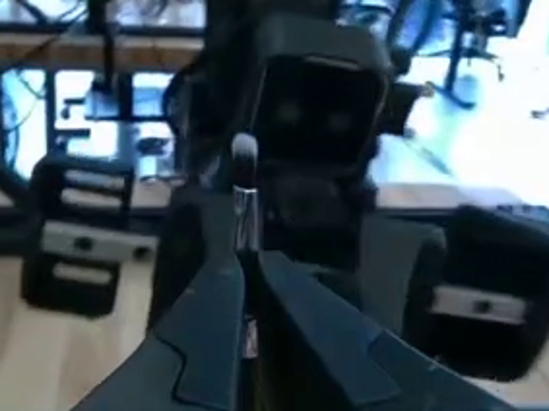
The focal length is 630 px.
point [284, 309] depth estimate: 8.5 cm
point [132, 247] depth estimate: 21.0 cm
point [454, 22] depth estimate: 464.9 cm
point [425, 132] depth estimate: 360.4 cm
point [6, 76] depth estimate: 151.7 cm
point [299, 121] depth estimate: 22.2 cm
